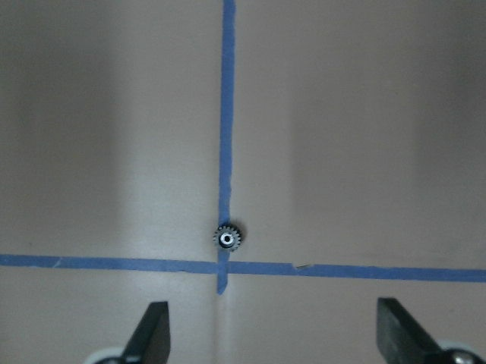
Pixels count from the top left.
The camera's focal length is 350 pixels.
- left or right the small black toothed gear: left
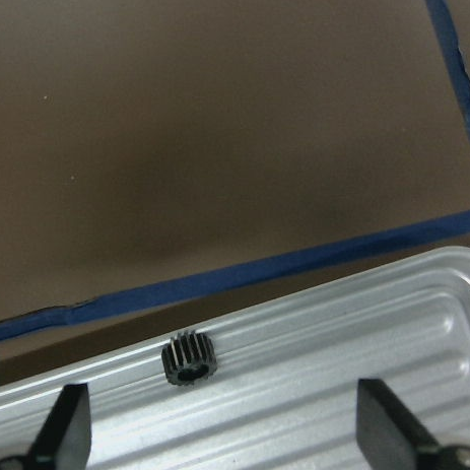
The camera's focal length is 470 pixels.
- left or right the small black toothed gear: left
